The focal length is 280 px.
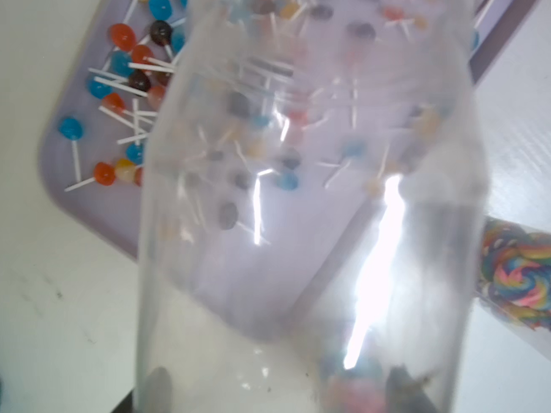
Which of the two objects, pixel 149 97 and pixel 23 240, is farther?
pixel 23 240

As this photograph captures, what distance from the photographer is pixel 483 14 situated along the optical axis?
186 mm

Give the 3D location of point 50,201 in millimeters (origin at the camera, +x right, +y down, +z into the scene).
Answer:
(-174, -3, 221)

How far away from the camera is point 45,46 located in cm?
20.8

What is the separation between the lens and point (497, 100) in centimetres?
19.4

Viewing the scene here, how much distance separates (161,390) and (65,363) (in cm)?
21.8

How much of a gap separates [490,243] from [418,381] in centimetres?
11.7

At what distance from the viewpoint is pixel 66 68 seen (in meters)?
0.209

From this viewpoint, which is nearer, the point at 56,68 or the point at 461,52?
the point at 461,52

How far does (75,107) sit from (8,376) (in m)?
0.226

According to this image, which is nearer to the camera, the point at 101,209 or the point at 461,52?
the point at 461,52

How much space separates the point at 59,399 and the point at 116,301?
0.106 meters

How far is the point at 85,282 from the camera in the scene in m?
0.228

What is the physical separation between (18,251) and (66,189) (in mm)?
67

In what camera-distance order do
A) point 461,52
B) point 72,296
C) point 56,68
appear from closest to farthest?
point 461,52 → point 56,68 → point 72,296

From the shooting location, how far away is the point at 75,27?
206 mm

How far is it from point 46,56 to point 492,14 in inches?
11.97

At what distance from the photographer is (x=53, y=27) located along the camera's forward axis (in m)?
0.207

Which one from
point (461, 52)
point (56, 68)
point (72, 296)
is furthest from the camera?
point (72, 296)

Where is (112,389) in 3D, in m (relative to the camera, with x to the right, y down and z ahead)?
(-0.141, 0.148, 0.238)

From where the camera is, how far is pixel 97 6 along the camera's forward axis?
0.203 meters

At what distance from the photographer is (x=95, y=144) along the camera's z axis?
21.1 cm

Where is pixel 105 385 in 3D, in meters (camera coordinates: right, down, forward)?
(-0.146, 0.145, 0.238)
